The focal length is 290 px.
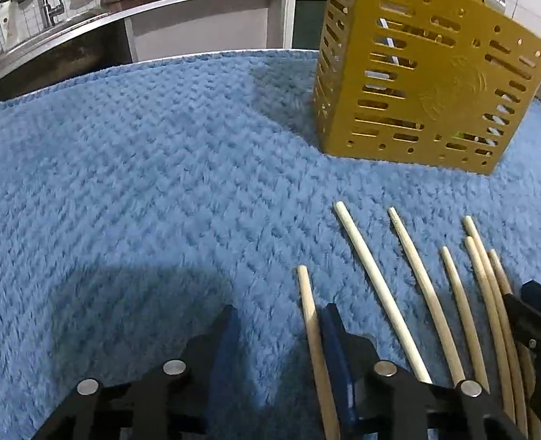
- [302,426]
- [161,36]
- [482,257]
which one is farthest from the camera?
[161,36]

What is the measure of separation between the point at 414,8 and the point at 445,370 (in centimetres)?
18.1

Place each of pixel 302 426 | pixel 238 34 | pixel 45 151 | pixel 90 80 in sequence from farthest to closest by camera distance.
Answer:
1. pixel 238 34
2. pixel 90 80
3. pixel 45 151
4. pixel 302 426

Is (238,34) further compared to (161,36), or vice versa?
(238,34)

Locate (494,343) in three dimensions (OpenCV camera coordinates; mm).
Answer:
(120, 64, 112)

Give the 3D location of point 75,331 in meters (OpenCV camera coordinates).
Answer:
(-0.096, 0.052, 0.112)

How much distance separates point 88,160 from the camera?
18.5 centimetres

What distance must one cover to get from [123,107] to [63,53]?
0.76 meters

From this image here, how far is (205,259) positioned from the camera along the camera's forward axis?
0.14 m

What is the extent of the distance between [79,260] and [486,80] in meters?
0.27

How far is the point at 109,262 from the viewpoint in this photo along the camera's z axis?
0.448 feet

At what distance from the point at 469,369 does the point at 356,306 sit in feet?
0.23

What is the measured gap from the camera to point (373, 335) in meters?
0.12

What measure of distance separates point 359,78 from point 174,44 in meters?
0.94

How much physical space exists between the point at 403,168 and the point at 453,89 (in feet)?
0.22

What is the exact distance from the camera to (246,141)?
197 millimetres

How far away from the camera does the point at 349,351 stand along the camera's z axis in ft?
0.27

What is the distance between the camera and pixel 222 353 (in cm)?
8.3

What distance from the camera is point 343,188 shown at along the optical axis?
17.3 cm

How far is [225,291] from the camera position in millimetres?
131

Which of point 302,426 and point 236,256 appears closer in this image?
point 302,426

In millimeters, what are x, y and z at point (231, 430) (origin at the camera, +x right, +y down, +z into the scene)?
(-16, 82, 93)

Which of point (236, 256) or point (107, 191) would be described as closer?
point (236, 256)
